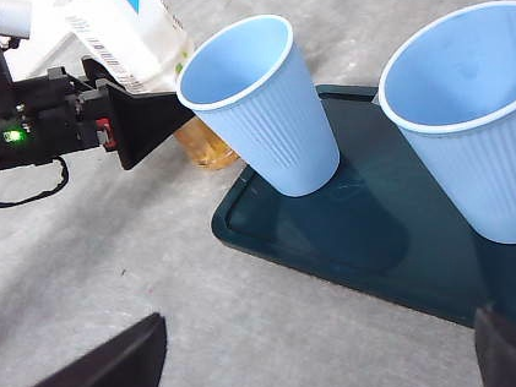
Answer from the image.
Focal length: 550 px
Gripper needs to face the blue cup at (472, 88). What's the shift across and up/down?
=> 80 mm right and 20 mm up.
What forward distance along the gripper's axis separates the fingertips from the blue cup at (472, 88)?
=> 188 mm.
On which side, left or right, of the fingers is the tray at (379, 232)?
=> Right, no doubt.
